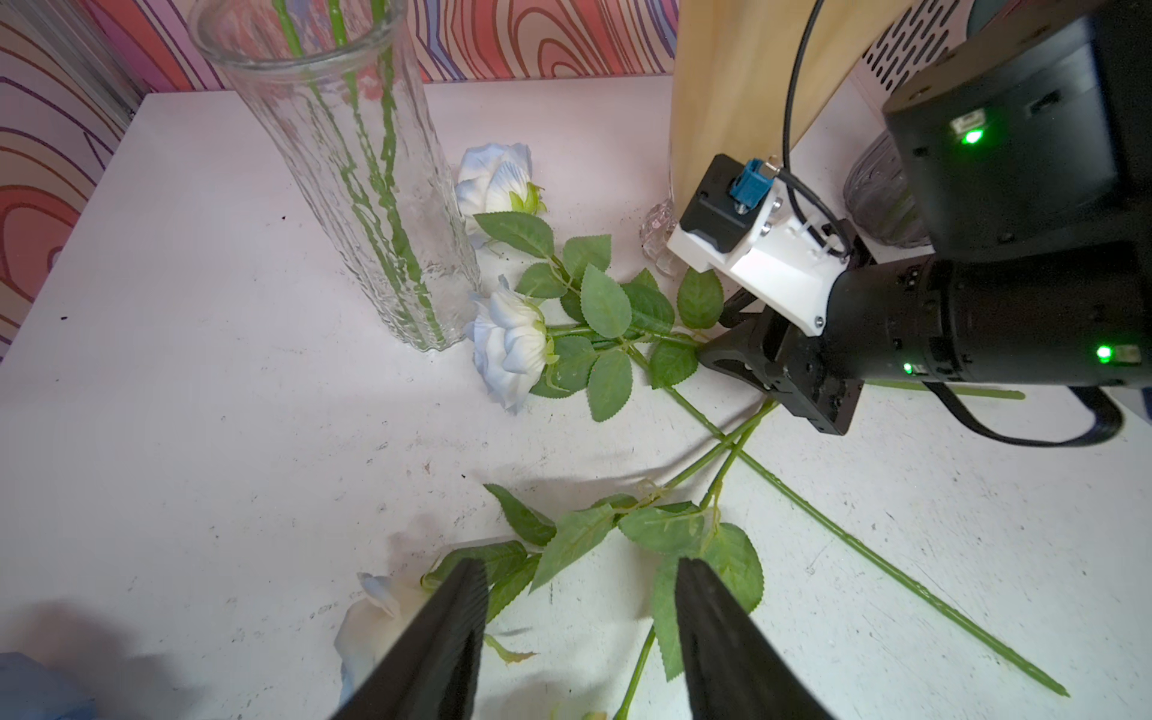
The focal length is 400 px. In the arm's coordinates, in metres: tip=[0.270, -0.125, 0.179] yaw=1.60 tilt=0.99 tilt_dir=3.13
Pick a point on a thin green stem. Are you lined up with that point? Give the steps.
Thin green stem: pixel (633, 683)
Spot straight below the gripper: (562, 594)
Gap right in the picture ≈ 0.039 m
Gap up in the picture ≈ -0.040 m
Picture right, in the arm's axes = (cos(yaw), sin(yaw)) = (cos(1.60), sin(1.60)) = (-0.029, 1.000)
Picture up, in the arm's axes = (-sin(yaw), cos(yaw)) = (-1.000, -0.029)
Move = gap right × picture right + gap up × picture up = 0.039 × (-0.029, 1.000) + (-0.040) × (-1.000, -0.029) = (0.039, 0.040) m
Goal = tip + move = (0.270, -0.125) + (0.039, 0.040) = (0.309, -0.085) m
Length of the move = √(0.039² + 0.040²) = 0.056 m
Lined up (within 0.02 m)? 0.056 ≥ 0.02, so no
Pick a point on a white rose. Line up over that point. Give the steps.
White rose: pixel (510, 336)
Spot straight below the gripper: (562, 594)
Gap right in the picture ≈ -0.035 m
Gap up in the picture ≈ 0.124 m
Picture right, in the arm's axes = (cos(yaw), sin(yaw)) = (cos(1.60), sin(1.60)) = (-0.029, 1.000)
Picture up, in the arm's axes = (-sin(yaw), cos(yaw)) = (-1.000, -0.029)
Move = gap right × picture right + gap up × picture up = -0.035 × (-0.029, 1.000) + 0.124 × (-1.000, -0.029) = (-0.123, -0.039) m
Goal = tip + move = (0.270, -0.125) + (-0.123, -0.039) = (0.147, -0.164) m
Length of the move = √((-0.123)² + (-0.039)²) = 0.129 m
Lined up to begin with (within 0.02 m)? 0.129 ≥ 0.02, so no
